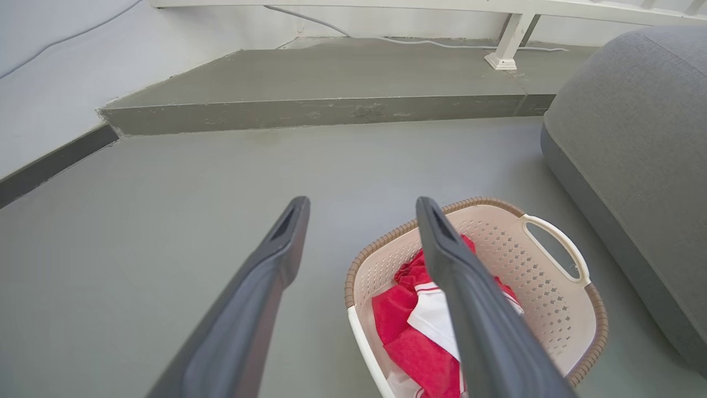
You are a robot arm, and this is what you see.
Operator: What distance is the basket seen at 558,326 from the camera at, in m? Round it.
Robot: 0.34 m
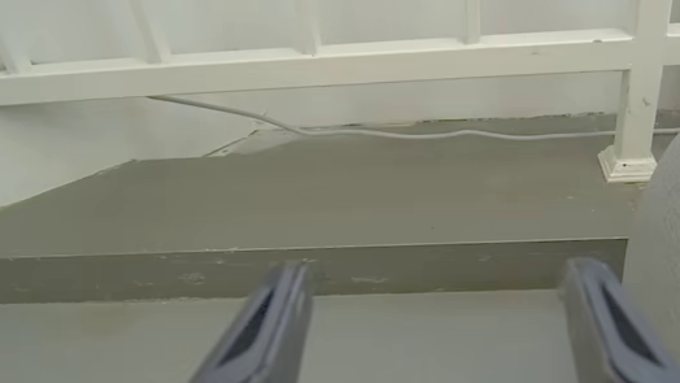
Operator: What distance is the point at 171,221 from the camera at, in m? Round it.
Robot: 0.88 m
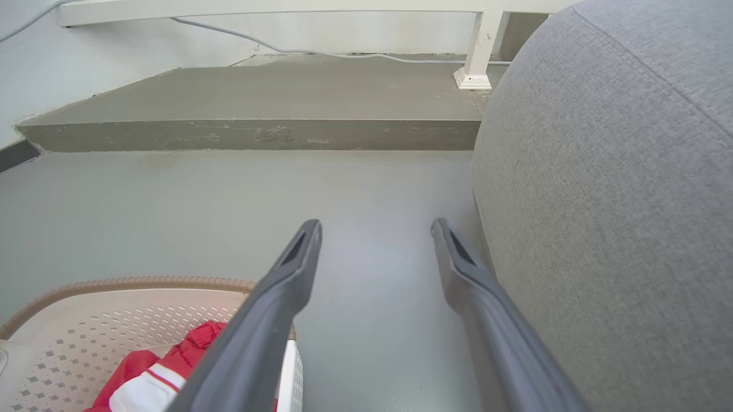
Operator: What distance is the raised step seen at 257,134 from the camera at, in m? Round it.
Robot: 0.58 m
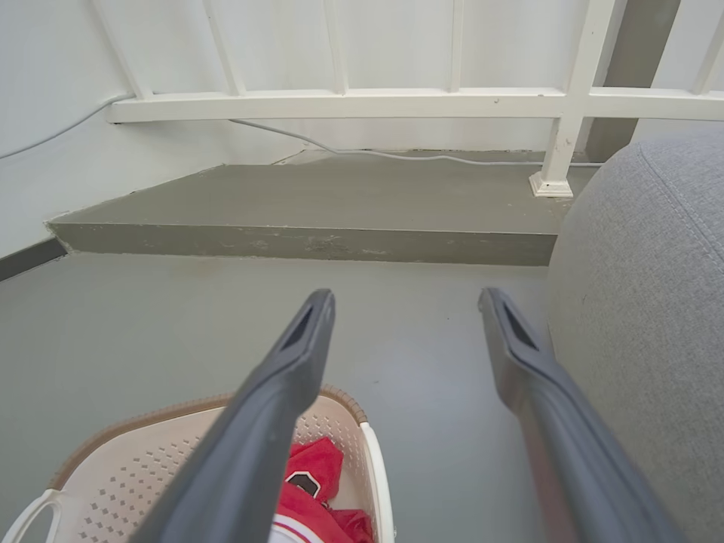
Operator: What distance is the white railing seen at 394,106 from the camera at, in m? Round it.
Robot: 0.64 m
